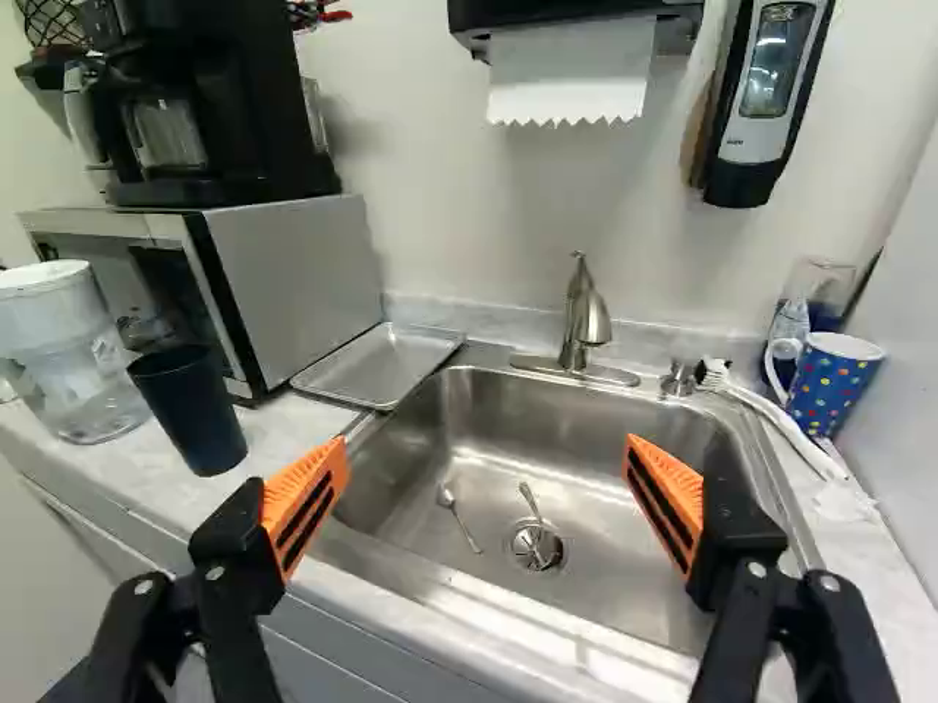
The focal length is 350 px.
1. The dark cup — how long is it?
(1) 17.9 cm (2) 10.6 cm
1
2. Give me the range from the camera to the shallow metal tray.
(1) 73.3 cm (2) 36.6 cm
1
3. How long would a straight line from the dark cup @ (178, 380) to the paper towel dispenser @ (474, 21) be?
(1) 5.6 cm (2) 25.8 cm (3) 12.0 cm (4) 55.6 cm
4
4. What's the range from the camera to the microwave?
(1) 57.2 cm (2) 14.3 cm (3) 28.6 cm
1
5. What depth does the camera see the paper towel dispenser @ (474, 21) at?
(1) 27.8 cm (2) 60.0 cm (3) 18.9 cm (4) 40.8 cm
4
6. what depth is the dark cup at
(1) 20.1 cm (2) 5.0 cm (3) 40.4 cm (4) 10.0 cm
3
